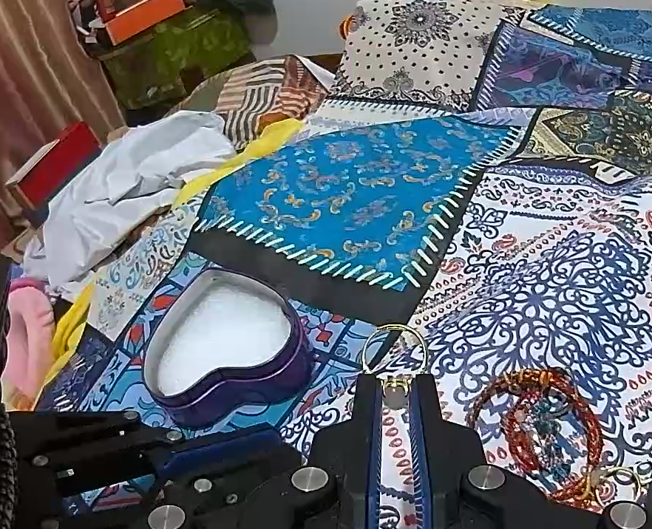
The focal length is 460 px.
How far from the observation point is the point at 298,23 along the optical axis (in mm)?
1594

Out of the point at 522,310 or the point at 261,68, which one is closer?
the point at 522,310

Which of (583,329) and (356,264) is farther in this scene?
(356,264)

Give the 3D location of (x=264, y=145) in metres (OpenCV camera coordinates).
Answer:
(-0.089, -0.166, 0.624)

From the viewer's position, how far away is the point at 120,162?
2.789 ft

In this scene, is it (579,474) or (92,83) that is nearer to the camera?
(579,474)

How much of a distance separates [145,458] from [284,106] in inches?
37.16

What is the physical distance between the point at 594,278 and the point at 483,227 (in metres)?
0.113

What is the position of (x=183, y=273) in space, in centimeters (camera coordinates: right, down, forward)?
(-11.2, 0.7, 34.8)

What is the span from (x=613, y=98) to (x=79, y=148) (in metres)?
1.232

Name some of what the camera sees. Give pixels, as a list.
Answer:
- thin gold hoop (394, 347)
- bangles (538, 428)

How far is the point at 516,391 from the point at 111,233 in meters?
0.710

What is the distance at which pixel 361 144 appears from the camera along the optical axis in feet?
1.354

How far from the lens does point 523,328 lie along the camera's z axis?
193mm

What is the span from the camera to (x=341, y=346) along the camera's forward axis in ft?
0.885

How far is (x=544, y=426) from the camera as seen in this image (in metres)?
0.160

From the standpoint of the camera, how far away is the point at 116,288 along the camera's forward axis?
42.6 centimetres

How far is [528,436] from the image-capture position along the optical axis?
0.161 m
